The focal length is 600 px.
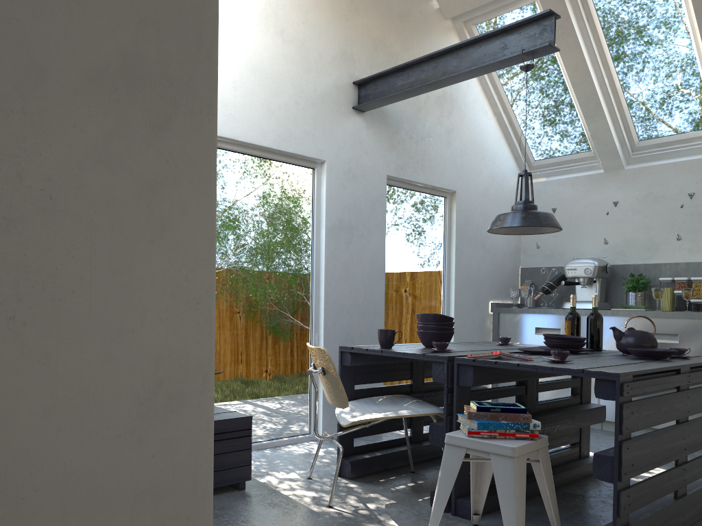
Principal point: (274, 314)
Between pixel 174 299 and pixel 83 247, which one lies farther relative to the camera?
pixel 174 299

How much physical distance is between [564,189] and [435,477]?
3.74 metres

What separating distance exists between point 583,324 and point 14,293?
511cm

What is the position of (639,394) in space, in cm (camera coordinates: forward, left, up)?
(255, -154, -34)

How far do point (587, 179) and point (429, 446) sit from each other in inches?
136

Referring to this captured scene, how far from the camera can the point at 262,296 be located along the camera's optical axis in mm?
4294

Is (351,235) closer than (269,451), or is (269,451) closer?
(269,451)

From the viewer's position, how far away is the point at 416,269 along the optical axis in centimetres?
535

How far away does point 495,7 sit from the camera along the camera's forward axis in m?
5.19

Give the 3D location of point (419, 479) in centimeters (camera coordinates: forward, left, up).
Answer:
(361, -85, -100)

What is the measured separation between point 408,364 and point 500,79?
3.38 meters

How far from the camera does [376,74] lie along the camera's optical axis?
450cm

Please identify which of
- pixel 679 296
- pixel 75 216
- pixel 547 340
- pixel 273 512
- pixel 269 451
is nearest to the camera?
pixel 75 216

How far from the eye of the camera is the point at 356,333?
478 cm

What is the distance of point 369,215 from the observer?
4845 mm

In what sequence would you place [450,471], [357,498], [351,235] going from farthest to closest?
1. [351,235]
2. [357,498]
3. [450,471]

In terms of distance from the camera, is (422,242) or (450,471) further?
(422,242)

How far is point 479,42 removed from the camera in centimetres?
389

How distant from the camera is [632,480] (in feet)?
12.1

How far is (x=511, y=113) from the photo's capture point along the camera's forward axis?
5938 mm

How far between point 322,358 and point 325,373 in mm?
89

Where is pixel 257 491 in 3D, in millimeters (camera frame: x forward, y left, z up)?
(3303, 118, -978)

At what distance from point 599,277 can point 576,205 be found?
33.9 inches
